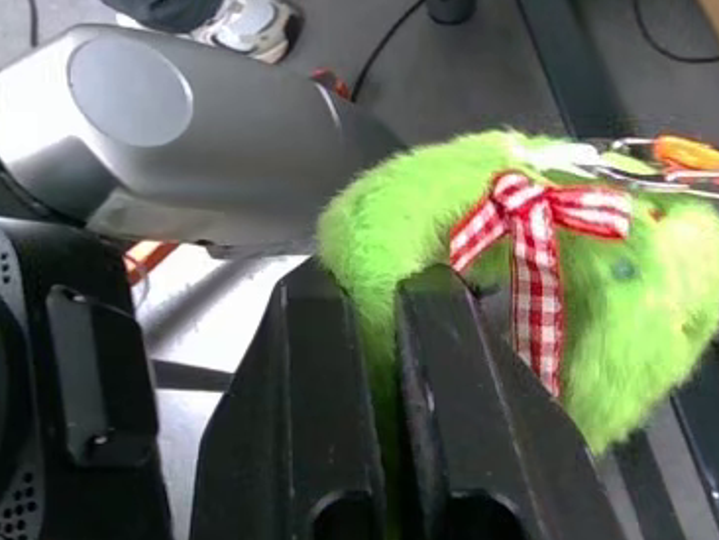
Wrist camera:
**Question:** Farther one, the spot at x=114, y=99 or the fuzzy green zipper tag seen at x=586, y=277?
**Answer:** spot at x=114, y=99

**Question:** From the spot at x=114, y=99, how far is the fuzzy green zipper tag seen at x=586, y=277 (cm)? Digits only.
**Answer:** 20

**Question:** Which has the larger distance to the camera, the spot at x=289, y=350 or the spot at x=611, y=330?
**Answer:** spot at x=611, y=330

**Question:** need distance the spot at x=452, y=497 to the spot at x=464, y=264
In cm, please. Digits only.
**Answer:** 4

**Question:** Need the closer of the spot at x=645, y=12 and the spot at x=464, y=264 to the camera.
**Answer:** spot at x=464, y=264

